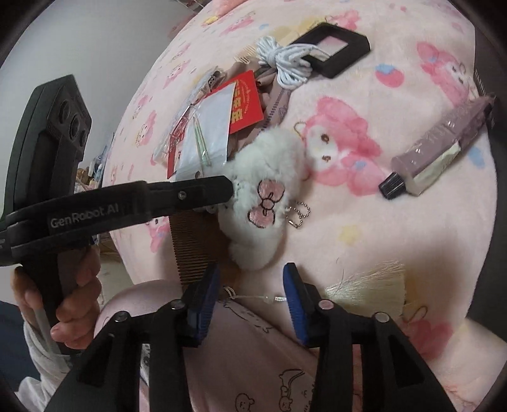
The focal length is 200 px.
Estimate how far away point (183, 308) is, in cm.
7.5
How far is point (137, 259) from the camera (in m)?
0.260
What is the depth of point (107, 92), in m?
1.179
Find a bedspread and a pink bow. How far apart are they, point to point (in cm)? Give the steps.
Bedspread: pixel (358, 119), depth ≈ 11.9 cm
Pink bow: pixel (270, 190), depth ≈ 12.4 cm
Offset in the image plane ≈ 9.0 cm
Depth offset = 12.4 - 11.9 = 0.5 cm
Total distance = √(offset in the image plane² + depth offset²) = √(9.0² + 0.5²) = 9.0 cm
